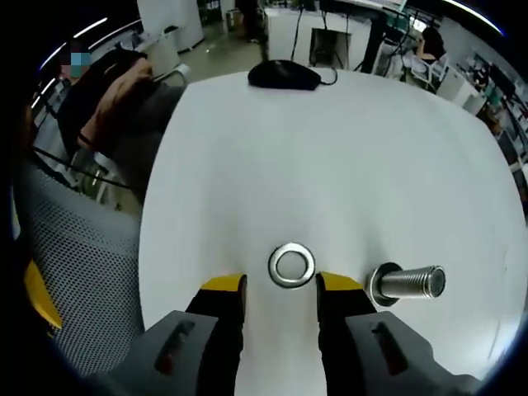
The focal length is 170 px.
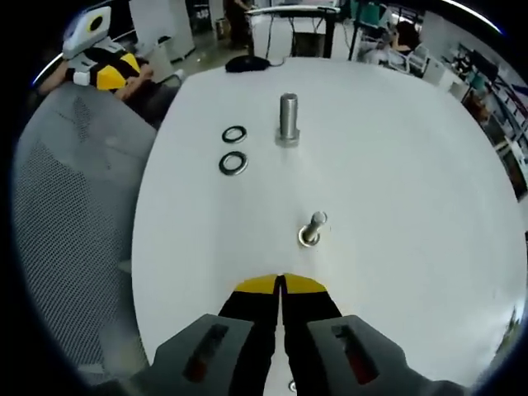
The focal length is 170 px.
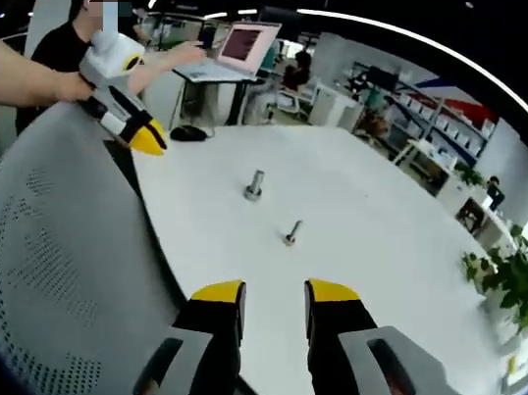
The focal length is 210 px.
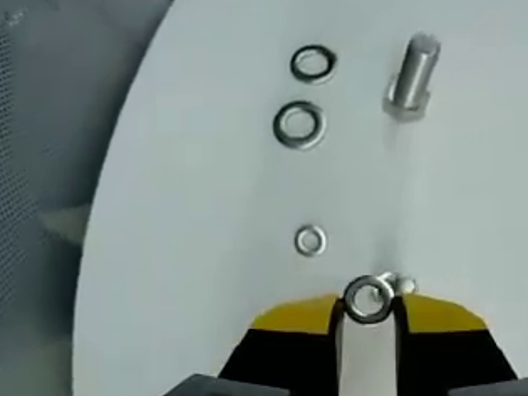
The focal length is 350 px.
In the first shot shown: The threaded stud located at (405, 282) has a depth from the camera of 7.3 centimetres.
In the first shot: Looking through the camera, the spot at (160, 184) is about 16.3 centimetres away.
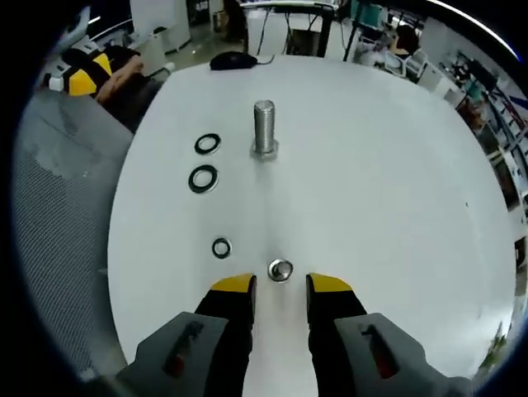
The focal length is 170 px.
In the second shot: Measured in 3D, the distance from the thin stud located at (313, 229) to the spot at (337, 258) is 5.6 centimetres.
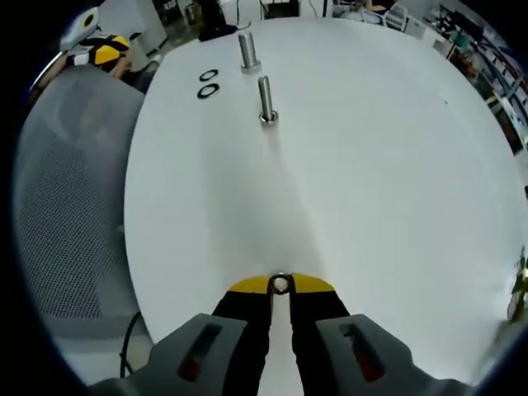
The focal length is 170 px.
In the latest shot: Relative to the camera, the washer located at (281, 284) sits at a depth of 12.3 centimetres.
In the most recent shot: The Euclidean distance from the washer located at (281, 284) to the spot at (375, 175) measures 13.3 centimetres.
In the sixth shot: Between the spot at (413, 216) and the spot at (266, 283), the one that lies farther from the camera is the spot at (413, 216).
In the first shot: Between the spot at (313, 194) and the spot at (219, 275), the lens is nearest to the spot at (219, 275).
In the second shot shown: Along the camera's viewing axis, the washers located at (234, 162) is 20.6 centimetres out.
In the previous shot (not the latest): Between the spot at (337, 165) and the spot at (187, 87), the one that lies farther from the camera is the spot at (187, 87).
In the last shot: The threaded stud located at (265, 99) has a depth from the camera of 14.2 centimetres.
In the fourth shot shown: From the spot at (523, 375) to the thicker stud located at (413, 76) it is 20.9 centimetres.
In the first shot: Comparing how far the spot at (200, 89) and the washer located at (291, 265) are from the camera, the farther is the spot at (200, 89).
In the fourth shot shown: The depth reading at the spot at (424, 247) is 20.1 centimetres.
